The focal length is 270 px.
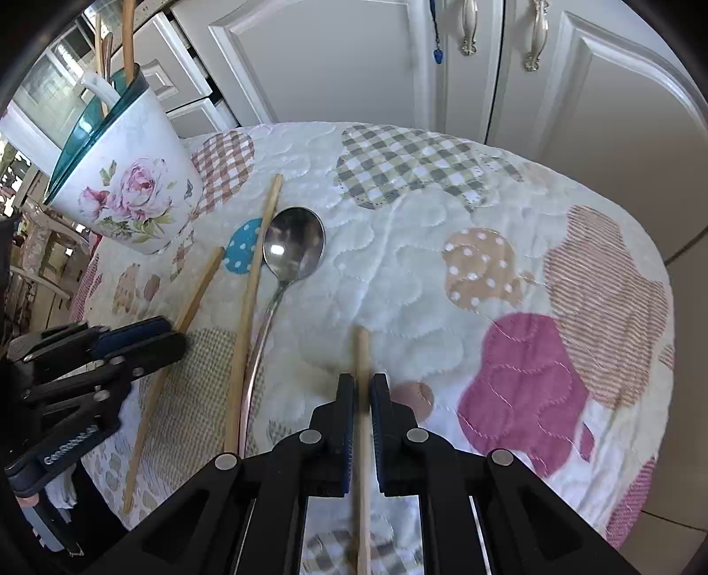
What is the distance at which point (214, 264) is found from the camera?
0.162 metres

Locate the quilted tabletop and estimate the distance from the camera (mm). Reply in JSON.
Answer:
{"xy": [398, 266], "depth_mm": 143}

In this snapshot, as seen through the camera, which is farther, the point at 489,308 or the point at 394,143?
the point at 394,143

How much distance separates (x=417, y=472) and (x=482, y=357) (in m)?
0.078

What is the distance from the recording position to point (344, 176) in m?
0.166

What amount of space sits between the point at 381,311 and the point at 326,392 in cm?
4.9

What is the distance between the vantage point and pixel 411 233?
0.147m

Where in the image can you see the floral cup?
(128, 186)

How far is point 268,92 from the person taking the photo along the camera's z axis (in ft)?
1.043

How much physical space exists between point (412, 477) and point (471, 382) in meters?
0.072

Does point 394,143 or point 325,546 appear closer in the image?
point 325,546

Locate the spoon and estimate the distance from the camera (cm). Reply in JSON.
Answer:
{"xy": [291, 248], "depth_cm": 13.9}

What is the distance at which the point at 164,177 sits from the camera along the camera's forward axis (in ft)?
0.470

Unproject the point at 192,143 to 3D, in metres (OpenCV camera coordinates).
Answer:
(-0.191, -0.198, 0.228)

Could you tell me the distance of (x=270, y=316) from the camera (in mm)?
147

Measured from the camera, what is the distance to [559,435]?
101 millimetres

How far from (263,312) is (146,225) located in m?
0.127

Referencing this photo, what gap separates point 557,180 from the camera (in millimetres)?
140

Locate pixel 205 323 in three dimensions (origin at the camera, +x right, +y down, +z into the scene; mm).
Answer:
(-96, 6, 153)

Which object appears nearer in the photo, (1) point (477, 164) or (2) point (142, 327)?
(2) point (142, 327)
